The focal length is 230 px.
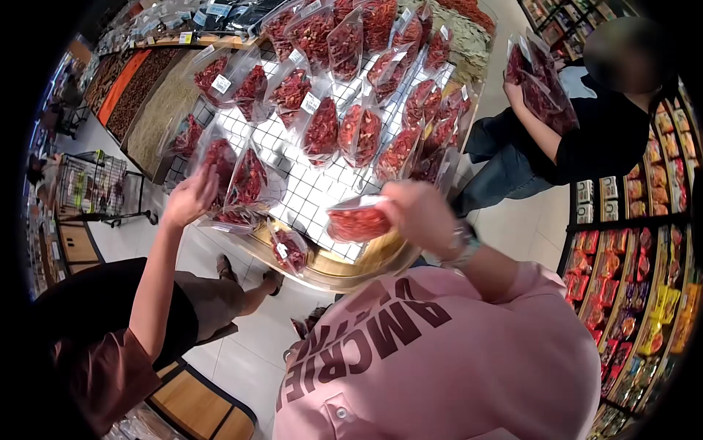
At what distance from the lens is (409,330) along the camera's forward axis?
20.6 cm

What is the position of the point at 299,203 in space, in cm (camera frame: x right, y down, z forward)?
(-17.4, -3.9, 57.2)

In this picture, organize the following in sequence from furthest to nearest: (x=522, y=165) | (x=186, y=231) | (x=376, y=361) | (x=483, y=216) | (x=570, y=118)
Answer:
(x=483, y=216)
(x=186, y=231)
(x=522, y=165)
(x=570, y=118)
(x=376, y=361)

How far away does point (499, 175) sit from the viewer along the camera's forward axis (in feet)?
2.720

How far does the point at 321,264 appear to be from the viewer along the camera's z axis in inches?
25.52

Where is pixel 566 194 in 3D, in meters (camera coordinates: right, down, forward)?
(1.898, -0.225, 1.494)

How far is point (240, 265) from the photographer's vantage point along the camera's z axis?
1.265 metres

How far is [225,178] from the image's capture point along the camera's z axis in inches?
17.00

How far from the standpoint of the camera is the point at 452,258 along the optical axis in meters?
0.257

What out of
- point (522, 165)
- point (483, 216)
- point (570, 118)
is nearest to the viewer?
point (570, 118)

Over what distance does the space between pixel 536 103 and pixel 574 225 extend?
184.1cm

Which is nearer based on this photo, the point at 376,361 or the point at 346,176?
the point at 376,361

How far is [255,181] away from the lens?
1.400 ft

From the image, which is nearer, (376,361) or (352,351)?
(376,361)

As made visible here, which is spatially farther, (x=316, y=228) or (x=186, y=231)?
(x=186, y=231)

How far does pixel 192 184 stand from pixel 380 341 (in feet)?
1.305

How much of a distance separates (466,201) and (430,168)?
789 mm

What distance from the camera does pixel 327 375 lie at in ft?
0.656

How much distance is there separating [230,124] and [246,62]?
7.94 inches

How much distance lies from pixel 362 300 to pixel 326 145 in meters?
0.293

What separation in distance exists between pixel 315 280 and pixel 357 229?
0.381m

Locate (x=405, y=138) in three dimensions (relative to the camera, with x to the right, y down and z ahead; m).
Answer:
(0.080, -0.161, 0.431)

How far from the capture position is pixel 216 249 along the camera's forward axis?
4.052 feet
